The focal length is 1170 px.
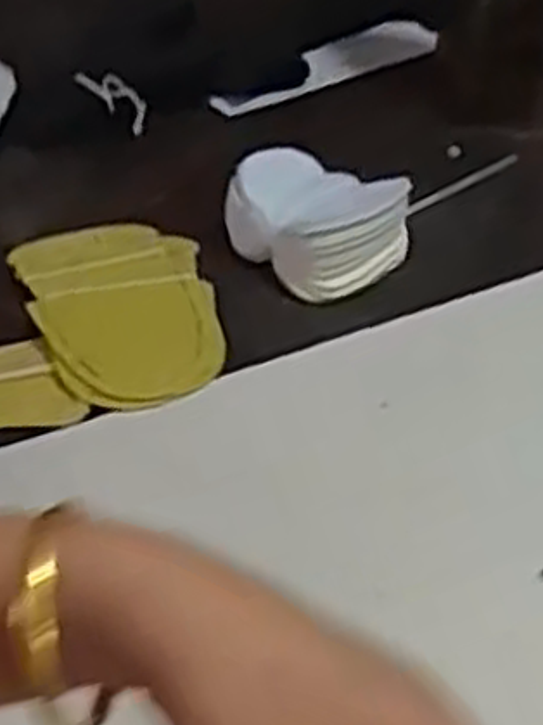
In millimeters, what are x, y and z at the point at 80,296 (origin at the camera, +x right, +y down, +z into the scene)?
(-110, -37, 685)

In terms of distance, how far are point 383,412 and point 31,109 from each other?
42.4 centimetres

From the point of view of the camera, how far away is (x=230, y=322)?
67.1 centimetres

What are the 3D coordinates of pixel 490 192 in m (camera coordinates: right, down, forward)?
(0.146, -0.111, 0.807)

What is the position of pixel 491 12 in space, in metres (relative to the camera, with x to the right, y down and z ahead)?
(0.166, -0.259, 0.924)

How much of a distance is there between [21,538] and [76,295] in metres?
0.395

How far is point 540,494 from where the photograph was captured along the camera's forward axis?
54.0 cm

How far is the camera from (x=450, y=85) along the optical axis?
2.995 feet

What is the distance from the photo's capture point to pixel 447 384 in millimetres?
610

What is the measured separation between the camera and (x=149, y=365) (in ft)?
2.041

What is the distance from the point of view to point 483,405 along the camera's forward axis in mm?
593

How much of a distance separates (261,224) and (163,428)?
15.6 cm

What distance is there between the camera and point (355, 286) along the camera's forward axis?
69.7 cm

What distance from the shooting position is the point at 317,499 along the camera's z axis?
1.826ft

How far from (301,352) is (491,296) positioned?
117mm

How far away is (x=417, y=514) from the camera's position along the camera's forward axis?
1.784ft

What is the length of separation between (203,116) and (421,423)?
405 mm

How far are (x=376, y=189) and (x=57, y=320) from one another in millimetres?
203
